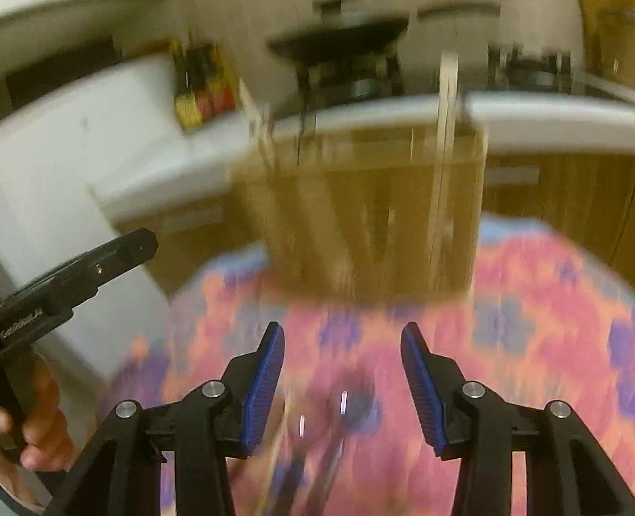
Need to know the nearer one: pixel (158, 116) or pixel (194, 423).
pixel (194, 423)

Calculate the distance from pixel (332, 303) to pixel (544, 224). Round it. Say it as you would aloud.
fourteen inches

Need depth of pixel (393, 143) from the camera. Round it. Say it as you would aloud.
nine inches

Please tell me the depth of pixel (204, 143) as seen from the camera. Round it. Say it as you would aloud.
twenty-one inches

